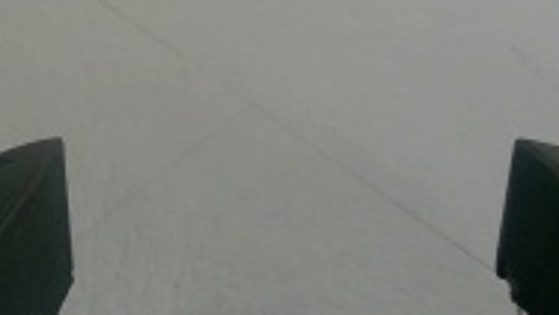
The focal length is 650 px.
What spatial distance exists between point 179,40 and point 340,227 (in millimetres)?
82

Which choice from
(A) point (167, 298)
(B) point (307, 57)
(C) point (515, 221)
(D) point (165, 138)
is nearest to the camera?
(C) point (515, 221)

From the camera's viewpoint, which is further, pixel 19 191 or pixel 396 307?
pixel 396 307

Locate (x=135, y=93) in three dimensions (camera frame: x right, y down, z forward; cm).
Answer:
(-4.2, -1.9, 18.6)

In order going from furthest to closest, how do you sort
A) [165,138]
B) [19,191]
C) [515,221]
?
[165,138] → [515,221] → [19,191]

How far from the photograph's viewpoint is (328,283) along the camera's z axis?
15.5cm

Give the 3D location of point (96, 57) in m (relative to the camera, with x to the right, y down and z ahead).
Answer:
(-0.056, -0.031, 0.194)

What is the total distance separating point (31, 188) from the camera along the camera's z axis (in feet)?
0.264

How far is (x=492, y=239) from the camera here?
0.171 metres

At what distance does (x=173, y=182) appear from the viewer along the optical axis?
6.60 inches

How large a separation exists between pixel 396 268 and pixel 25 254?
0.103 metres

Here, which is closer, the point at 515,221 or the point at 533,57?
the point at 515,221

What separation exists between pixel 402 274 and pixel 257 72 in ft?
0.252

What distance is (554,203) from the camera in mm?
90

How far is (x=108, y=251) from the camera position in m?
0.152

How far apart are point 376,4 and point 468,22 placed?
0.108 ft

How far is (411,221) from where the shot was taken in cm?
17.1

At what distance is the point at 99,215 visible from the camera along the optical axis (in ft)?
0.517

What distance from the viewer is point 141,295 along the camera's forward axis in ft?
0.477

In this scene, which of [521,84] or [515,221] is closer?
[515,221]

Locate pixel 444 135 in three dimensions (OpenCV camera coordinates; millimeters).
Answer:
(48, -7, 194)

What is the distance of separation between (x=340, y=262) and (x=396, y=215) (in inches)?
0.88
